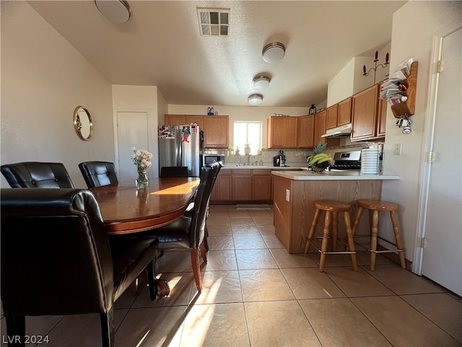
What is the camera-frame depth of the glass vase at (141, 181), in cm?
170.2
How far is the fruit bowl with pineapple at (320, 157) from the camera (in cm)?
205.1
